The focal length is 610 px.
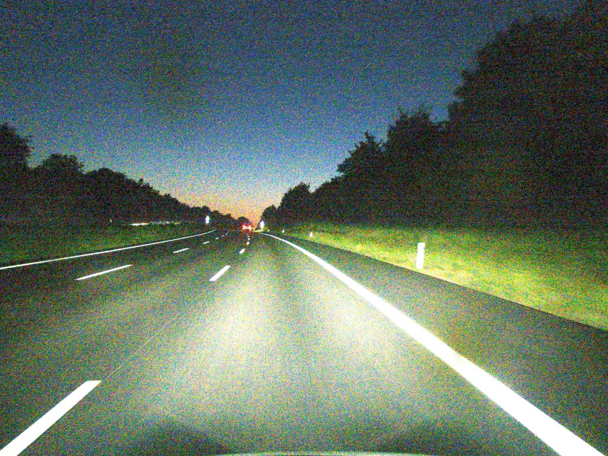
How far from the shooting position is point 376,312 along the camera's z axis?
36.6ft

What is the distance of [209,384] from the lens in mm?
5955

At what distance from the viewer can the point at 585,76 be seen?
22.5 metres

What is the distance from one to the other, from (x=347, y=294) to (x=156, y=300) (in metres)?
4.27

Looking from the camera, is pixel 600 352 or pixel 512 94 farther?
pixel 512 94

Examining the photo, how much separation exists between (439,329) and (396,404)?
4.13 m

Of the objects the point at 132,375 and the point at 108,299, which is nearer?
the point at 132,375

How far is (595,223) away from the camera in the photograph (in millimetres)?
18353

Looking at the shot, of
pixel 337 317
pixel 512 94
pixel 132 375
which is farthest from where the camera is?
pixel 512 94

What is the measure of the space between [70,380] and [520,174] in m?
21.8

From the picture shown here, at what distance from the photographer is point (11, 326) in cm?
931

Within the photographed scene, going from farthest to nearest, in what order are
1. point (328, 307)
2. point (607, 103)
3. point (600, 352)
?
point (607, 103) → point (328, 307) → point (600, 352)

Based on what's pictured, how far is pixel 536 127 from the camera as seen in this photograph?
87.9 ft

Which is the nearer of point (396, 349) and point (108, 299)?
point (396, 349)

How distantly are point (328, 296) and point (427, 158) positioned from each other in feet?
98.5

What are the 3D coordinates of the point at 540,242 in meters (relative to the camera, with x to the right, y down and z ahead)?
(8.10, 0.47, 21.05)

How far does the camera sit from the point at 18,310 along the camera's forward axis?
10961 millimetres

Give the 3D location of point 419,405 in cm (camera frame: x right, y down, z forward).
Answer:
(101, 147, 535)

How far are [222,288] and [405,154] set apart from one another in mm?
38917

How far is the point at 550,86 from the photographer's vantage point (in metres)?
23.3

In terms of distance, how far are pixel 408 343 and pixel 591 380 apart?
2429 mm

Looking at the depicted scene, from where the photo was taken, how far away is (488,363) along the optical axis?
696 cm

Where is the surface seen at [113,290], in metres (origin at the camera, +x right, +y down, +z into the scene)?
(-4.50, 1.41, 14.45)
